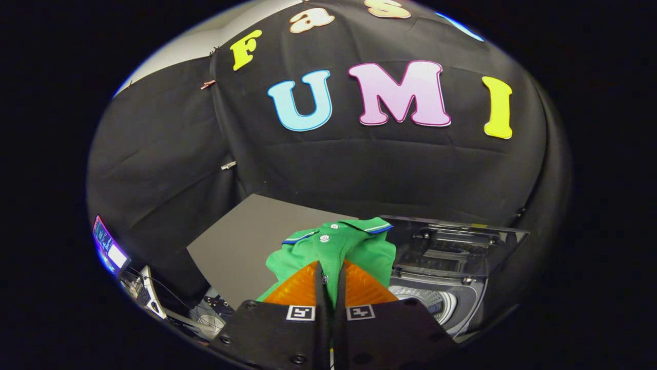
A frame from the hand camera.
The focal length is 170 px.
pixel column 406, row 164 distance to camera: 65cm
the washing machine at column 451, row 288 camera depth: 30cm
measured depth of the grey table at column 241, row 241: 34cm
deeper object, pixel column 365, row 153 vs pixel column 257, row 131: Pixel column 257, row 131
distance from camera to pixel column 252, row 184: 106cm
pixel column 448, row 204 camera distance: 67cm
